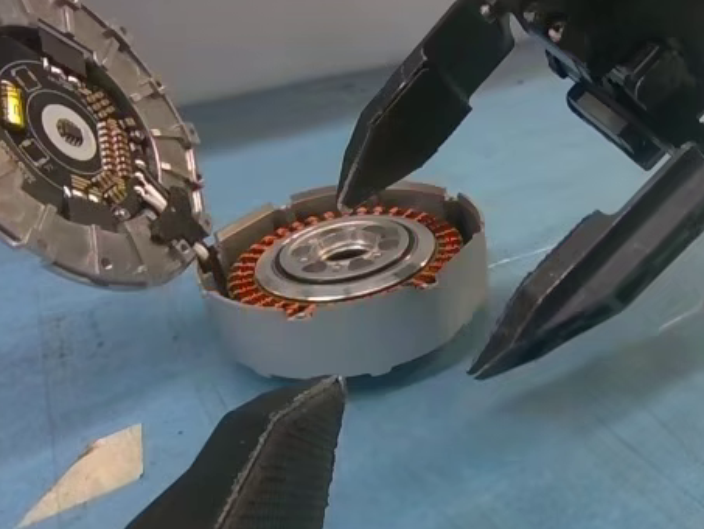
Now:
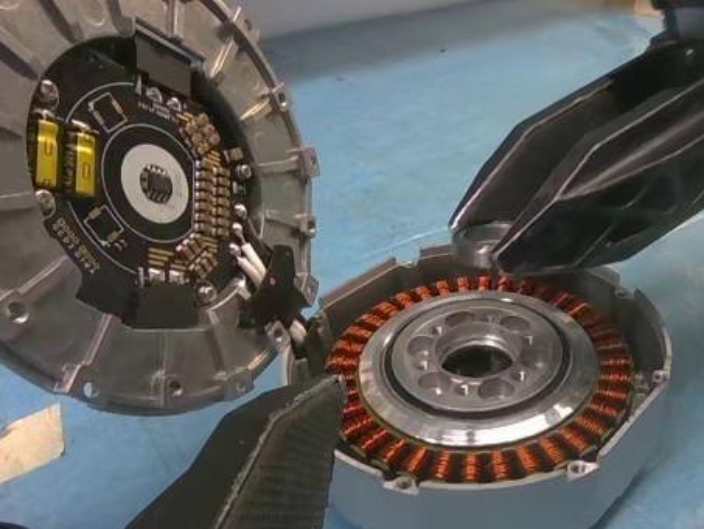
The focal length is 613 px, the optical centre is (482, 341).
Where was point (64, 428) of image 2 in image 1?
[144, 449]
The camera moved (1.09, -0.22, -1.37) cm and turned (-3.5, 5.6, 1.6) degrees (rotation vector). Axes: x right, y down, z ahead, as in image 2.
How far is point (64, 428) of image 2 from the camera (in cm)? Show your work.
Same point in image 1: (144, 449)
Lens distortion: small
With the camera's turn undone = (144, 449) rotated by (3.5, -5.6, -1.6) degrees = (68, 427)
Shift in x = 68 - 64 = 4 px, too small to triangulate
Depth ≈ 18.0 cm
